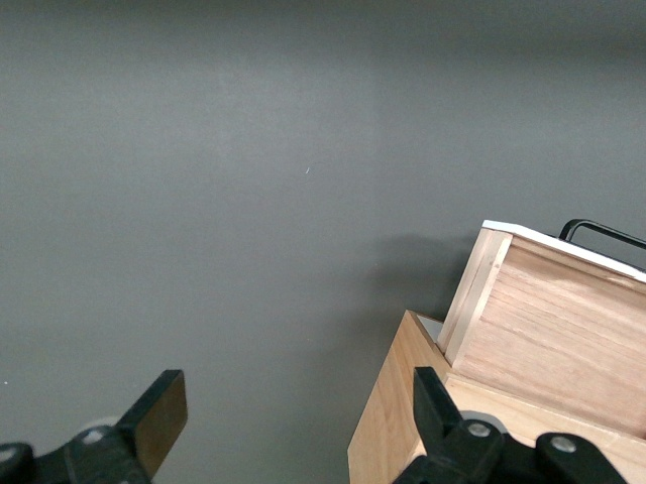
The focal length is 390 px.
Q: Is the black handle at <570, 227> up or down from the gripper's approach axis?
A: up
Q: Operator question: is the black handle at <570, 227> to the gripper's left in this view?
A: no
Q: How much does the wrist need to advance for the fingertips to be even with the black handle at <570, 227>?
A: 276 millimeters
